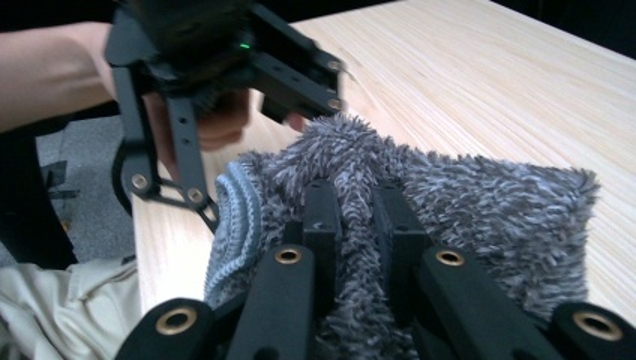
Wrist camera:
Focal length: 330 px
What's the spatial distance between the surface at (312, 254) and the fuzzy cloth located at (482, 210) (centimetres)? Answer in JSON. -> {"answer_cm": 5.2}
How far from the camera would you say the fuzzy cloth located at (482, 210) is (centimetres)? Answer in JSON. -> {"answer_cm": 9.1}
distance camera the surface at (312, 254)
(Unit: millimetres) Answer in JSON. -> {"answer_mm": 69}
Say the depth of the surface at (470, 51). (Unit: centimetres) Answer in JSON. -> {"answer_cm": 44.2}
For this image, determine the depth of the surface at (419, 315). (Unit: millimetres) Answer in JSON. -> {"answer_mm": 70}
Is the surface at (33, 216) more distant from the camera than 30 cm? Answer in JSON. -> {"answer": true}
